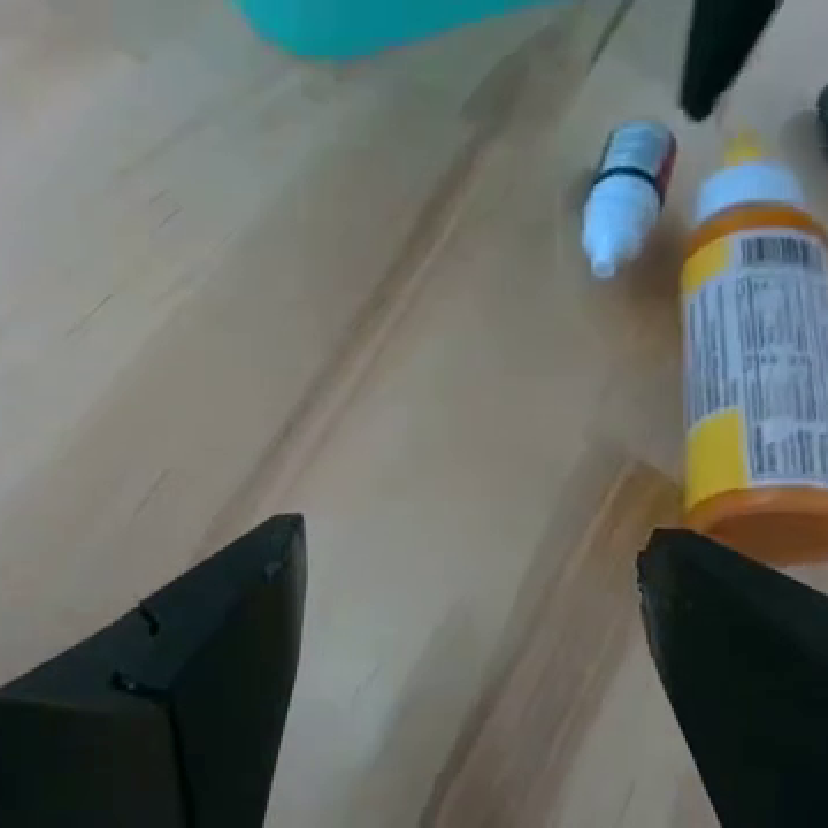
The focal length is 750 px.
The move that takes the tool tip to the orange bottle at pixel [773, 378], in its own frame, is 0.065 metres right, 0.011 metres up and 0.052 metres forward.
